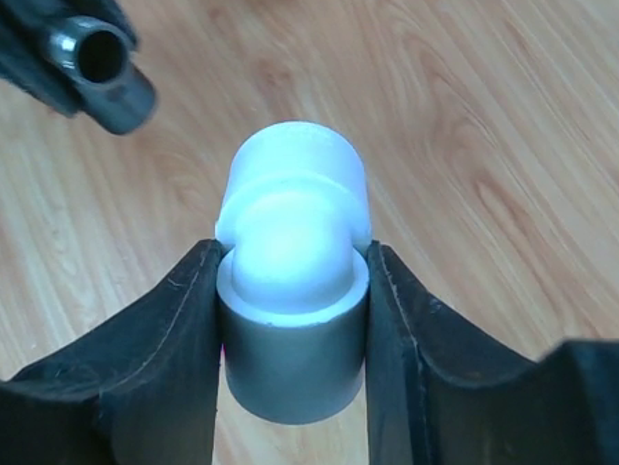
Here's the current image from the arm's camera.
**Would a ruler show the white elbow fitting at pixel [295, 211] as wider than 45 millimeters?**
no

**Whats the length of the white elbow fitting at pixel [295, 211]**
72 millimeters

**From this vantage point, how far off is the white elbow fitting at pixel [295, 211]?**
129 millimeters

